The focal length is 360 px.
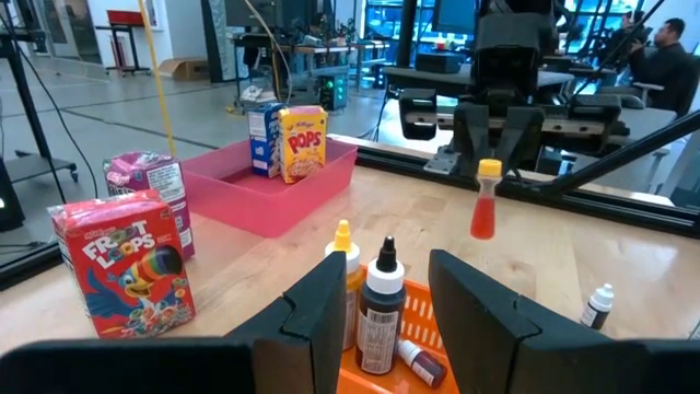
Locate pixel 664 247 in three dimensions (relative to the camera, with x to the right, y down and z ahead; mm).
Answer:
(448, 68, 503)

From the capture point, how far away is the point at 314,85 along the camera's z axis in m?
4.90

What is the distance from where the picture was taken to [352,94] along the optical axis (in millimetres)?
5428

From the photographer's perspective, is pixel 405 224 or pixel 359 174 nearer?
pixel 405 224

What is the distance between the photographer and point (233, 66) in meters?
5.51

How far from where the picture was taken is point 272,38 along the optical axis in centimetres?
409.8

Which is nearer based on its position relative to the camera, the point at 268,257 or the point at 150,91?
the point at 268,257

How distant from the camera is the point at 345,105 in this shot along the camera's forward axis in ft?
16.33

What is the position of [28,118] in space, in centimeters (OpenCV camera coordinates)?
(-223.6, -56.4, 241.9)

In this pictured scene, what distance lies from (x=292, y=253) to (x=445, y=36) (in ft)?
3.08

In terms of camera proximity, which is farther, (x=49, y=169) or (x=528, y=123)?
(x=49, y=169)

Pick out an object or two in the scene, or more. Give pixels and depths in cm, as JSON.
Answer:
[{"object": "yellow cap", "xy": [489, 169], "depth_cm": 27.6}]

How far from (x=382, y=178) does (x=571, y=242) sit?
0.33m

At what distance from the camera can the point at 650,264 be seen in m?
0.46

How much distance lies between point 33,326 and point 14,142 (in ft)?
11.53

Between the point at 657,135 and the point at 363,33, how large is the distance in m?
5.01

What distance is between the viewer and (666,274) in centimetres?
44.4

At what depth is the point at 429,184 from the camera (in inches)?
26.20
